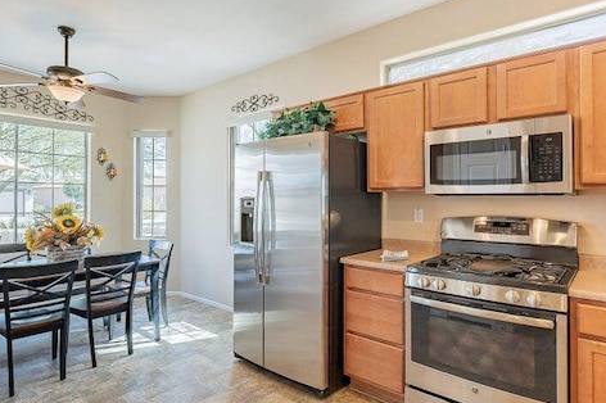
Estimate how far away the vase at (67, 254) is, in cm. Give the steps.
Endpoints: (46, 254), (87, 254)
True span ≈ 36.4 cm
Apparent span = 87 - 46 = 41 px
Focal length ≈ 370 px
Depth = focal length · true span / apparent span = 370 · 36.4 / 41 = 328.5 cm
